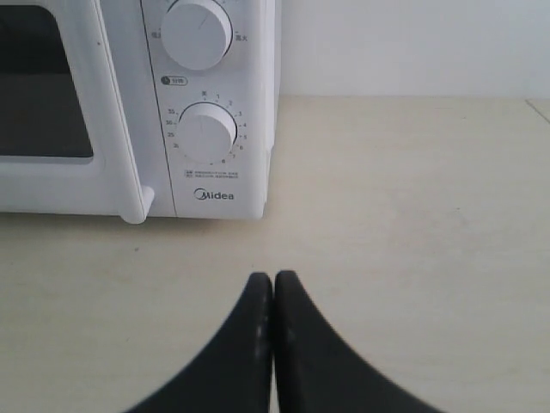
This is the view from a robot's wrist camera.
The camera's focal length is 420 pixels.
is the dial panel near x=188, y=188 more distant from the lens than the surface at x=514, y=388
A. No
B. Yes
B. Yes
